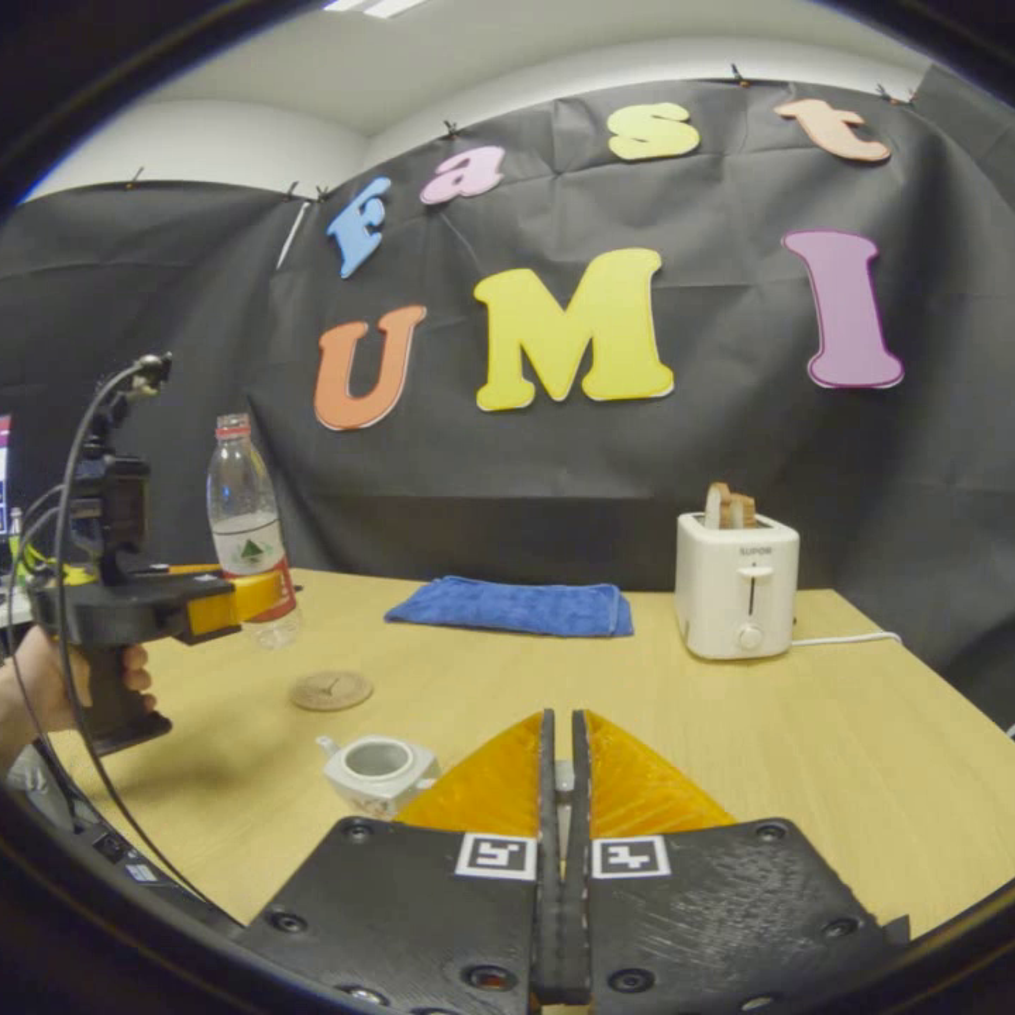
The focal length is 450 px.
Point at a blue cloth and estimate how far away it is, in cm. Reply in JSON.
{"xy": [575, 611], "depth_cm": 63.0}
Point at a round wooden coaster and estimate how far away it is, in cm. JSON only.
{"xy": [331, 688], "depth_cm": 39.1}
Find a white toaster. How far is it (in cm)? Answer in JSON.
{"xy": [732, 561], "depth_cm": 45.0}
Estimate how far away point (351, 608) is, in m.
0.672
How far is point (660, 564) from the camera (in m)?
0.718
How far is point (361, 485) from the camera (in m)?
0.873
